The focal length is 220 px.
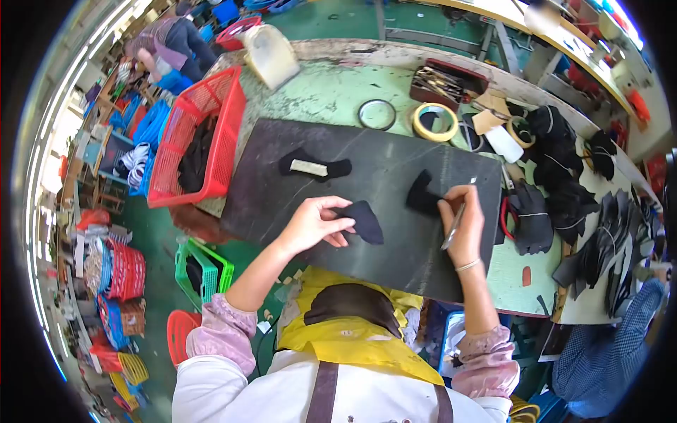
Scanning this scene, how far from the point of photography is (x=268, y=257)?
294 mm

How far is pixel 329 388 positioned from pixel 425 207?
0.328m

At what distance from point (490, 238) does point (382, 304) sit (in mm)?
281

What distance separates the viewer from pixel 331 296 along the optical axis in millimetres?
467

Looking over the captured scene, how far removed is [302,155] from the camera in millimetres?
444

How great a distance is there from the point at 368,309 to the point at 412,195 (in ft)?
0.858

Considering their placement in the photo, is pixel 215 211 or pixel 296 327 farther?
pixel 215 211

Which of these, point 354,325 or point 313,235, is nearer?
point 313,235

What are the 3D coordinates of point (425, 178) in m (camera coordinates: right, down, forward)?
(0.144, -0.052, 0.394)

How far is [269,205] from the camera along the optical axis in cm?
43.3

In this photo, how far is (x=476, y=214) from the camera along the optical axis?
0.992 ft

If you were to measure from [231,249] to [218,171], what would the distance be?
3.353 ft

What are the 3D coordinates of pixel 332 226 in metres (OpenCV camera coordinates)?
(-0.028, 0.033, 0.335)

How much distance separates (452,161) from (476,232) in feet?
0.529

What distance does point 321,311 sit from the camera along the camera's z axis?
1.423 ft

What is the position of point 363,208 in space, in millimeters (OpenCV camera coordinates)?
(23, 6, 368)

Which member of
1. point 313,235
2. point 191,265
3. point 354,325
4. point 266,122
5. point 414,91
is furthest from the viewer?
point 191,265

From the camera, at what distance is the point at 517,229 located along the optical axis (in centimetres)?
34.9

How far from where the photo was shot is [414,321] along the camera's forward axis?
0.502 m

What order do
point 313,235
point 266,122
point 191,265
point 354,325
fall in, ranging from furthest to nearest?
point 191,265, point 266,122, point 354,325, point 313,235

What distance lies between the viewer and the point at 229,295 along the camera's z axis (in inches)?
11.10

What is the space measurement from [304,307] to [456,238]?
1.168 feet

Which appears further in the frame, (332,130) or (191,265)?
(191,265)
